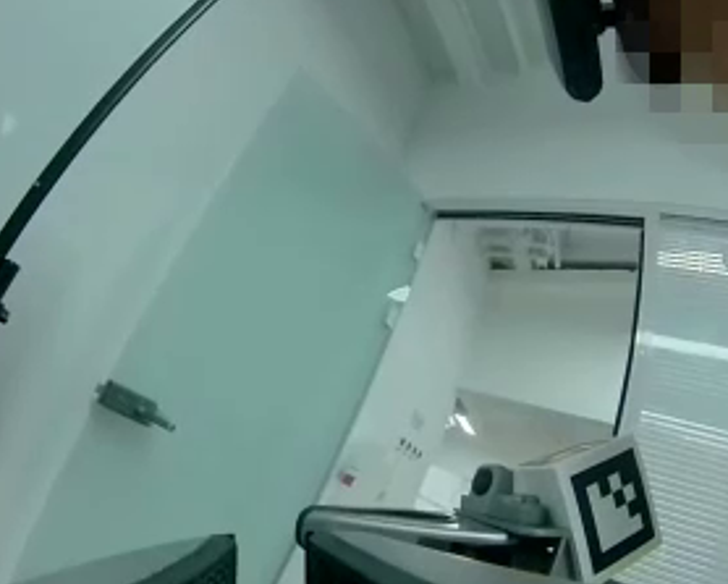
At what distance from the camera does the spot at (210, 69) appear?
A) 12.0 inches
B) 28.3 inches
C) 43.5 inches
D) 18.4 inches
C
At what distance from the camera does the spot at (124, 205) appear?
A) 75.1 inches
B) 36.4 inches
B
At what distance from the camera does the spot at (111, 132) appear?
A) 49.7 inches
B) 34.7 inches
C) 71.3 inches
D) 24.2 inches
B
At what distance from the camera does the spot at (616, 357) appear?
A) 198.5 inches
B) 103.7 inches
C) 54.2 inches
B
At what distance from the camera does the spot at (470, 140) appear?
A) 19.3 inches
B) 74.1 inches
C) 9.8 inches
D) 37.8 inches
B
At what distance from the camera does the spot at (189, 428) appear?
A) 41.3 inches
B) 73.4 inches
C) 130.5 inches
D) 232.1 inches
A
